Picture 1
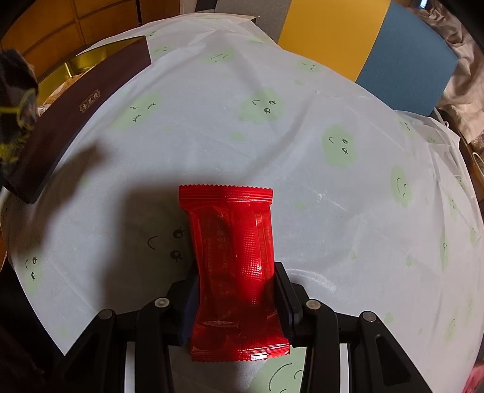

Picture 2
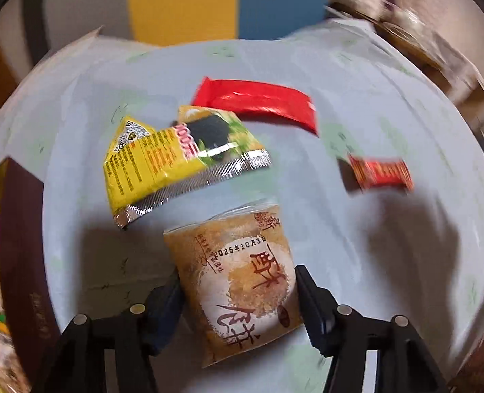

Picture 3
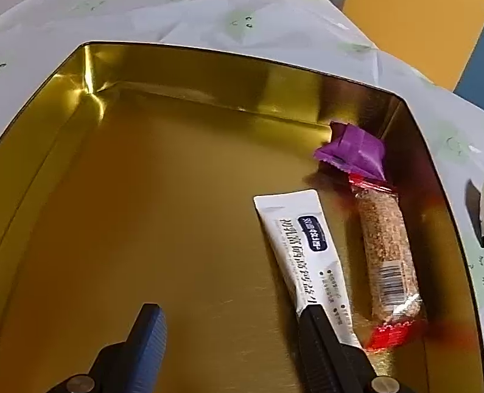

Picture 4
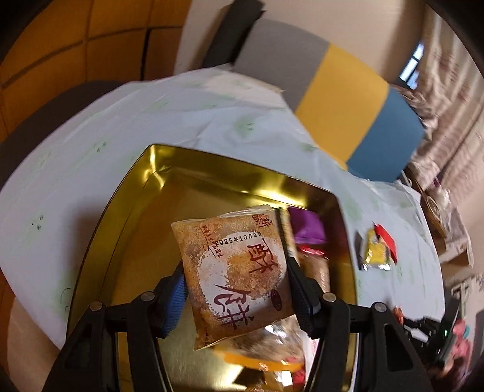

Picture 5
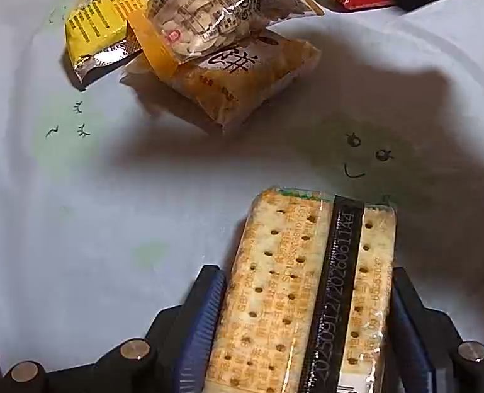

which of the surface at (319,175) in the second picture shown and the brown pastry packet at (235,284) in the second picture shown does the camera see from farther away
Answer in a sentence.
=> The surface at (319,175) in the second picture shown is farther.
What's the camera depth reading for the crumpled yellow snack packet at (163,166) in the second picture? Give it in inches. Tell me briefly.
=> About 4.8 inches from the camera.
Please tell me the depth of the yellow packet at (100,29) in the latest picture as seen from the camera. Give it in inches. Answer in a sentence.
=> I'd say 8.2 inches.
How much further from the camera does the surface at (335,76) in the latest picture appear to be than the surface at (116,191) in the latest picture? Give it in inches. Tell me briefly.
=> Roughly 1.4 inches farther from the camera.
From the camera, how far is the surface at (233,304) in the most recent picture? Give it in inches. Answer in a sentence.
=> It's 4.1 inches away.
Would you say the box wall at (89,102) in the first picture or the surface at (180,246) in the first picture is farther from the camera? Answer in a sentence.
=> The box wall at (89,102) in the first picture is further away.
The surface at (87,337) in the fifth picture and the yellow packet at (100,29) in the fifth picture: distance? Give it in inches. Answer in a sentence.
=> My estimate is 6.8 inches.
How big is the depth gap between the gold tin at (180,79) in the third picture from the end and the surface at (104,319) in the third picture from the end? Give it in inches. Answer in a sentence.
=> The gold tin at (180,79) in the third picture from the end sits 4.6 inches further back.
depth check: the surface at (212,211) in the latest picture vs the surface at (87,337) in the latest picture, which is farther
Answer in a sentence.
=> That would be the surface at (212,211) in the latest picture.
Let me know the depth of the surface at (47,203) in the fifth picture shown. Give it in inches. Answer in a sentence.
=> It's about 6.4 inches away.
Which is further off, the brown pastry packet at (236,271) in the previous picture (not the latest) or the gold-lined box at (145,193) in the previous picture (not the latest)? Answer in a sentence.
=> The gold-lined box is deeper.
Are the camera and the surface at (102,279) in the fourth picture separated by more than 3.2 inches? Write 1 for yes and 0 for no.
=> 1
